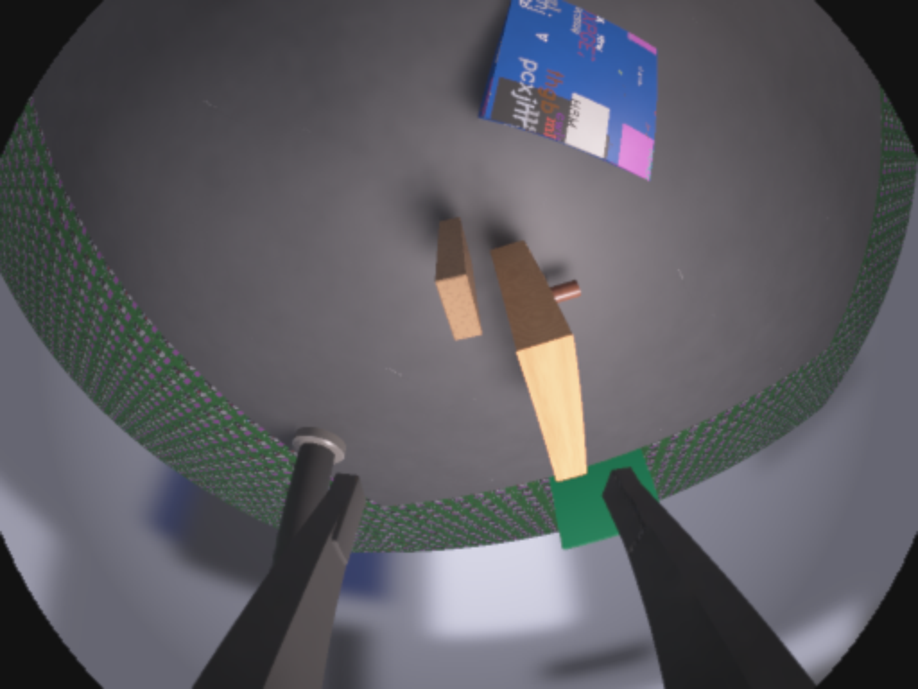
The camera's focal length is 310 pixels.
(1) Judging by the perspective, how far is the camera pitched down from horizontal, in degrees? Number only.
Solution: 49
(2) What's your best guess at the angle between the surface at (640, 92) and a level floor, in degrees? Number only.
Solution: 23
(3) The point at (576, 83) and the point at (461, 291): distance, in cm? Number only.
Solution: 16
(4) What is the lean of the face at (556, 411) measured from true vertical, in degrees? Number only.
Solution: 90
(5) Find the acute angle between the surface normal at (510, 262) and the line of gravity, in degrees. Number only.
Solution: 90
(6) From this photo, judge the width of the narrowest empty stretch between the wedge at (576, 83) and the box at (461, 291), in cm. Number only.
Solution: 8
